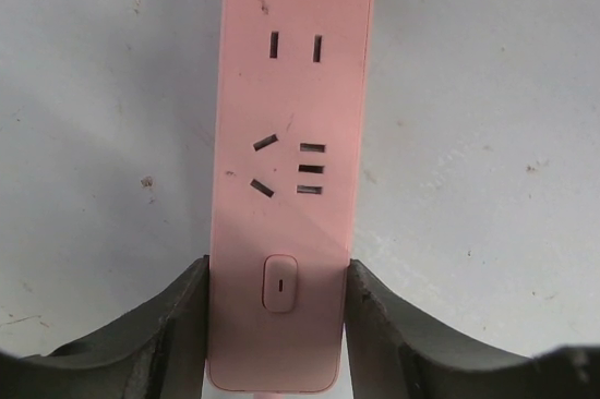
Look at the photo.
Operator: Can you confirm the jaws are lined up with the pink power strip at [296, 15] to within 0.04m?
Robot: Nope.
Operator: I'd like the distance from the camera to the pink power strip at [296, 15].
Robot: The pink power strip at [296, 15] sits about 0.123m away.
